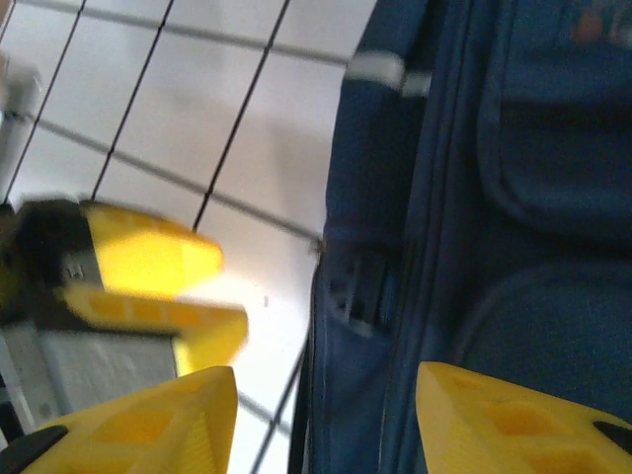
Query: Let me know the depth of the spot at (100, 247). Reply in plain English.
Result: The spot at (100, 247) lies at roughly 6.8 in from the camera.
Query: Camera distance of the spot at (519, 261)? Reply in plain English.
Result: Judging by eye, the spot at (519, 261) is 5.1 in from the camera.
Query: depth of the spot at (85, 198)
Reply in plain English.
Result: Along the camera's viewing axis, the spot at (85, 198) is 7.1 in out.
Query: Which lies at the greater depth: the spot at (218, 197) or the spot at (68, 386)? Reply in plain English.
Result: Comparing how far the spot at (218, 197) and the spot at (68, 386) are from the camera, the farther is the spot at (218, 197).
